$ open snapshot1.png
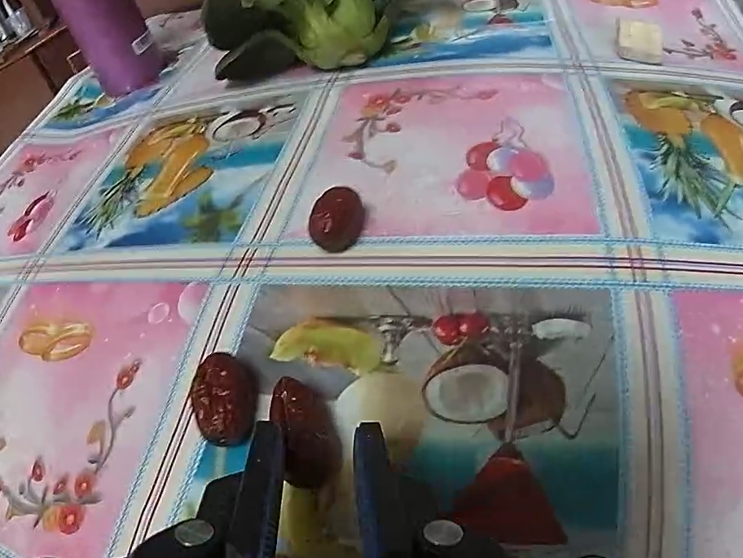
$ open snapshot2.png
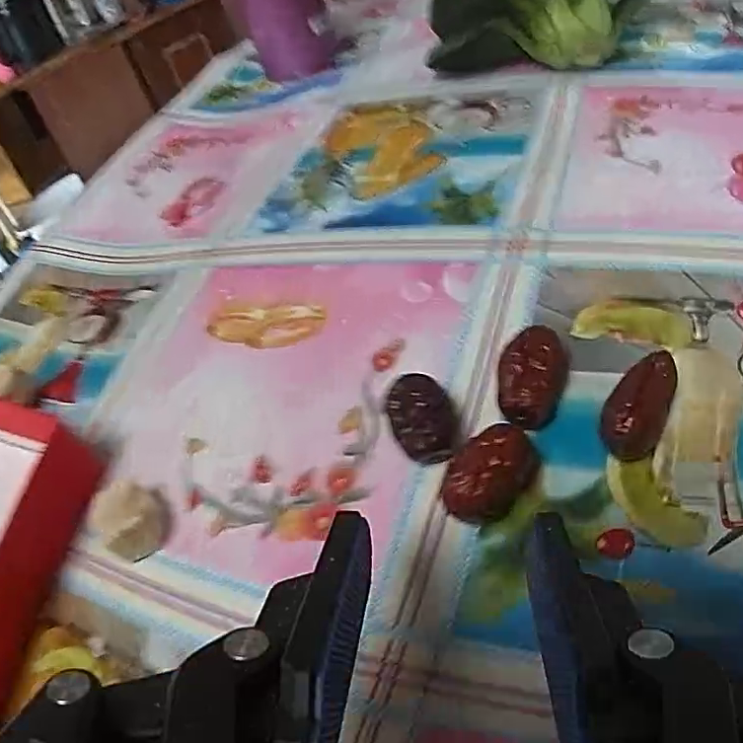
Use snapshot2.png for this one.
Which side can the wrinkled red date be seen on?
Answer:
right
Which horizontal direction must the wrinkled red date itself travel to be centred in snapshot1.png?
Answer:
right
